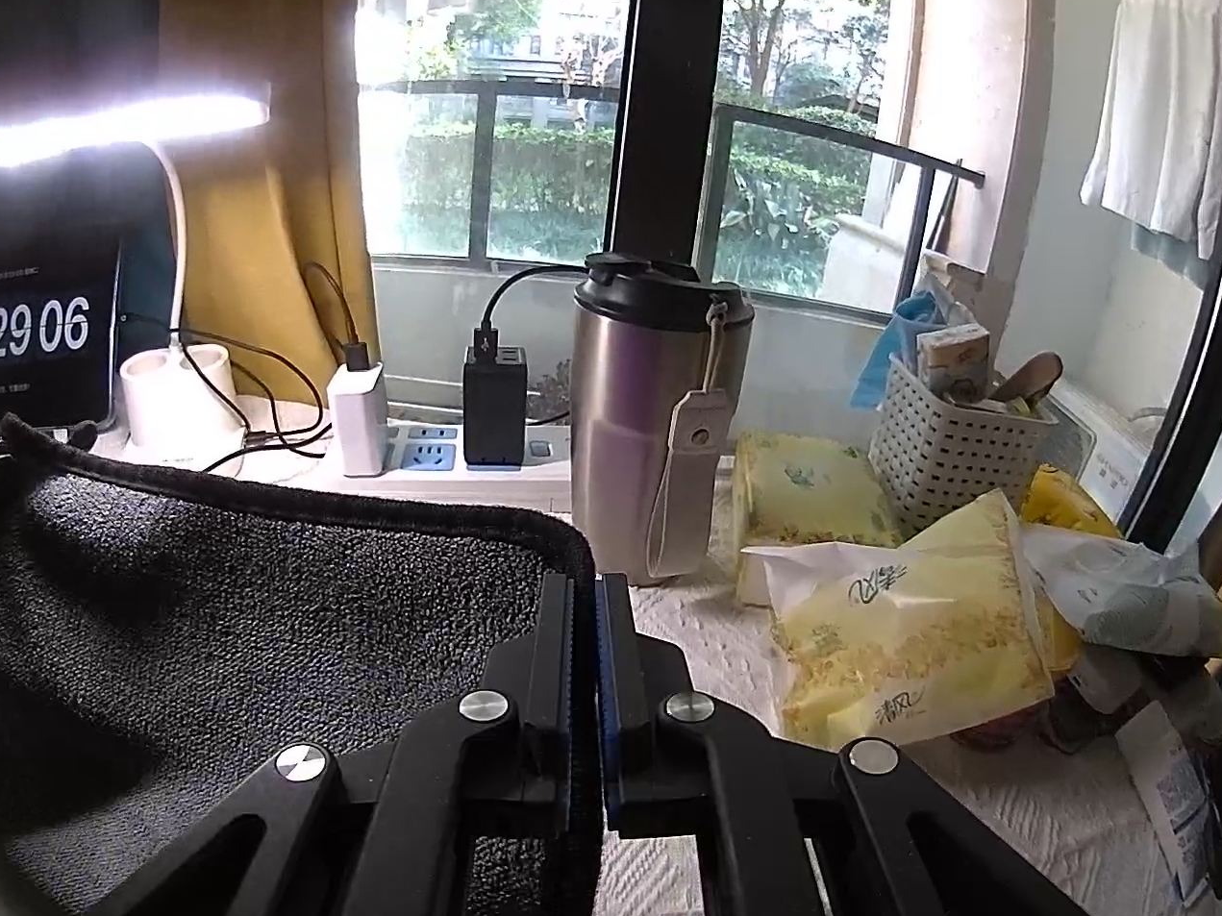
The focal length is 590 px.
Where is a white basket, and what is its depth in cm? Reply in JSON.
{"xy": [955, 450], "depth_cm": 29.9}
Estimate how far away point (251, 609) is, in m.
0.14
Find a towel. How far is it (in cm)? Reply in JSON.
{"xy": [253, 623], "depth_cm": 13.9}
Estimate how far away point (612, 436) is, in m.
0.28
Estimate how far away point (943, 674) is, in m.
0.17
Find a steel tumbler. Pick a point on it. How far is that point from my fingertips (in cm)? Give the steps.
Where the fingertips would meet: at (584, 596), depth ≈ 12.9 cm
Steel tumbler: at (657, 421), depth ≈ 26.9 cm
Forward = object depth − fingertip depth = 26.9 − 12.9 = 14.0 cm
Right of the fingertips ≈ 3.4 cm
Down from the fingertips ≈ -4.2 cm
Straight-line distance = √(forward² + right² + down²) = √(14.0² + 3.4² + (-4.2)²) = 15.0 cm
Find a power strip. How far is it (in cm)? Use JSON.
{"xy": [455, 469], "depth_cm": 36.8}
